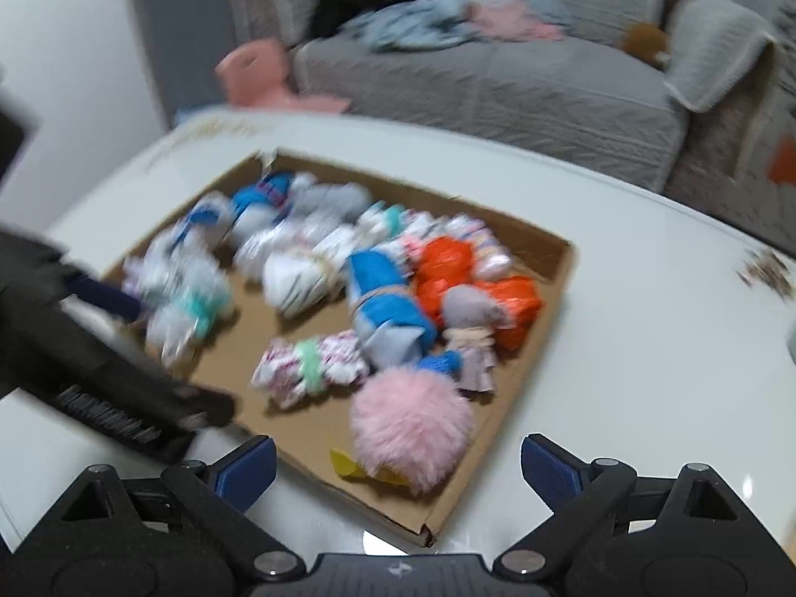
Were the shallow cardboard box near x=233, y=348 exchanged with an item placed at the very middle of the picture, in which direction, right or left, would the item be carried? left
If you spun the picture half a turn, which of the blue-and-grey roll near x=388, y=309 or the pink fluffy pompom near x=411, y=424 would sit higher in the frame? the pink fluffy pompom
